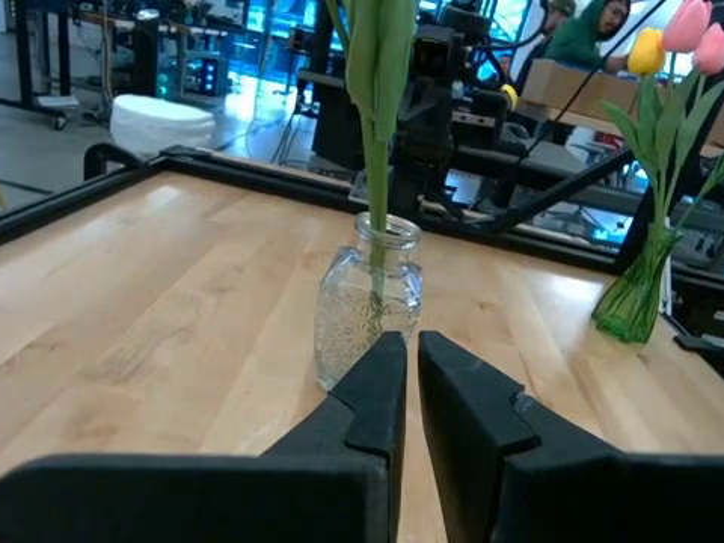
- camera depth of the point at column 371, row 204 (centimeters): 30
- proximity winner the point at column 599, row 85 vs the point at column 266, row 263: point at column 266, row 263
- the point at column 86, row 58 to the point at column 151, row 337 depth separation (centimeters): 421
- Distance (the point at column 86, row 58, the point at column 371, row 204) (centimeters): 538
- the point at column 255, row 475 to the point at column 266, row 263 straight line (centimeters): 51
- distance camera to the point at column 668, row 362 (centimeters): 52
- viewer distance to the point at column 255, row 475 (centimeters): 3
